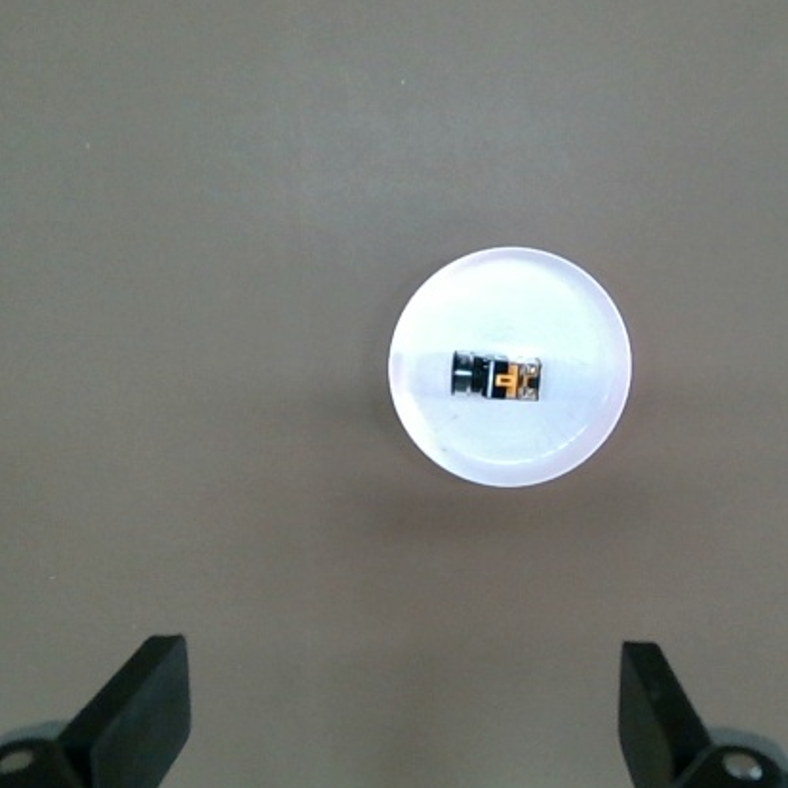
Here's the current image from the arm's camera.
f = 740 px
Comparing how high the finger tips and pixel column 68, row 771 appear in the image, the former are higher.
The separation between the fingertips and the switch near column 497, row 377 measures 41.6 centimeters.
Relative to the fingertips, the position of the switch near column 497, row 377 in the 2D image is higher.
